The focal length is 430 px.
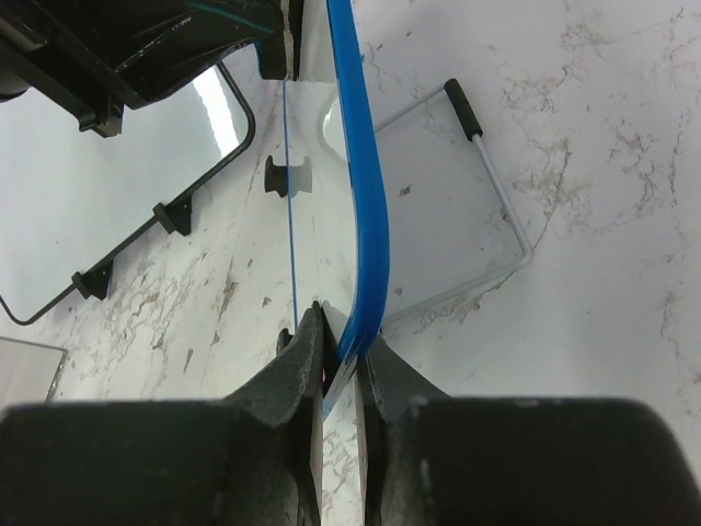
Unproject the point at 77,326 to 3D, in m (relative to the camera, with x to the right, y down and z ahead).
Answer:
(-0.329, 0.075, 0.514)

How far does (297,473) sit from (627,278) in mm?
207

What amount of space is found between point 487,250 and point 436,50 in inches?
6.87

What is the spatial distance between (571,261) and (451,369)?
0.285ft

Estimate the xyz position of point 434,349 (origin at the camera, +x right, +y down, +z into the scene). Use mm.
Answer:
(50, 50, 252)

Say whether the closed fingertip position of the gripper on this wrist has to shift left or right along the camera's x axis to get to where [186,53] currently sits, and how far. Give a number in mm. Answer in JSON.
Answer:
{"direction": "left", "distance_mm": 75}

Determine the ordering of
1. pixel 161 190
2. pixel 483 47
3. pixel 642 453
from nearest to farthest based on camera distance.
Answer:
1. pixel 642 453
2. pixel 483 47
3. pixel 161 190

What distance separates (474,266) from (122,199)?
1.215 feet

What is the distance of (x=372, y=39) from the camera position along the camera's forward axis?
0.375 metres

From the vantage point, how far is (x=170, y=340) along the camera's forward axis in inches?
15.69

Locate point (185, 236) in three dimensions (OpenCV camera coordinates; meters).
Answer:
(-0.167, -0.029, 0.438)

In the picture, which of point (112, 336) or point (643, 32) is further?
point (112, 336)

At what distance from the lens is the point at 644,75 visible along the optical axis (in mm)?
235

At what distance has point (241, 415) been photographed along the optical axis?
0.130 feet

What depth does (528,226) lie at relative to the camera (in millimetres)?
243

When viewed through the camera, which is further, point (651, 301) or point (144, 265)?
point (144, 265)

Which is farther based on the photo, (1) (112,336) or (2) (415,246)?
(1) (112,336)

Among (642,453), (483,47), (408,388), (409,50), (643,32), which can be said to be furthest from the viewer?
(409,50)

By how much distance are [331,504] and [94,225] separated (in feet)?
1.258

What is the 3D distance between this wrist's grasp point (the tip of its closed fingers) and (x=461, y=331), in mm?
119

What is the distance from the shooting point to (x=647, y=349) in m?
0.194

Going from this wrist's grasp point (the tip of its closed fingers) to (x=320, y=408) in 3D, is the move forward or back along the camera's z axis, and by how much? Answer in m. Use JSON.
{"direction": "back", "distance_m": 0.048}

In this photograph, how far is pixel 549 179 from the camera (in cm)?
24.6

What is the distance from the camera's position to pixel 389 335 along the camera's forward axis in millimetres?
271

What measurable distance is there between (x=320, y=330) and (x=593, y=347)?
15.2 centimetres

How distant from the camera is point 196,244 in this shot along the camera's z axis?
425 millimetres

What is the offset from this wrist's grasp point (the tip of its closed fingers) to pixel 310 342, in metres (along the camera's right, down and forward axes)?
(-0.008, 0.000, -0.036)
